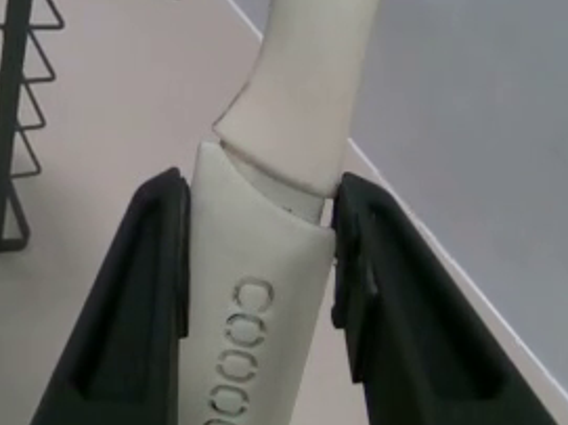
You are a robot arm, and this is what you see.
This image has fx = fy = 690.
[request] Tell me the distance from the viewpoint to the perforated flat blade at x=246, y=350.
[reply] about 0.119 meters
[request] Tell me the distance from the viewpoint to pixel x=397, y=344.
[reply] about 0.086 meters
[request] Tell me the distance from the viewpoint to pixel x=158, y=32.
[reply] about 0.665 meters
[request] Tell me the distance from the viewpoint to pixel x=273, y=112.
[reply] about 0.106 meters
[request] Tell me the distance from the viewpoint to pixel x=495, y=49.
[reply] about 0.627 meters
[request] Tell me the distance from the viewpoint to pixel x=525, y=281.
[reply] about 0.602 meters
